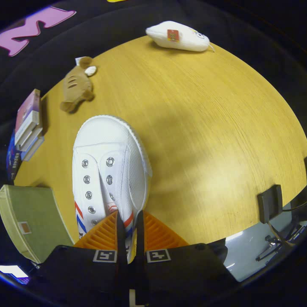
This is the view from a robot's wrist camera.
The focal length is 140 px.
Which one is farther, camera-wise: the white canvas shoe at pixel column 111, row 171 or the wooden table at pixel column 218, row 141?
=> wooden table
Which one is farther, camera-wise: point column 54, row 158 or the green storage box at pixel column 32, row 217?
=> point column 54, row 158
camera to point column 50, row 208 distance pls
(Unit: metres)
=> 0.313
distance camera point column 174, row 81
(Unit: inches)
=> 12.0
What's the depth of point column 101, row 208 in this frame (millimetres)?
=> 116
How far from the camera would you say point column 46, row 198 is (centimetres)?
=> 31.5
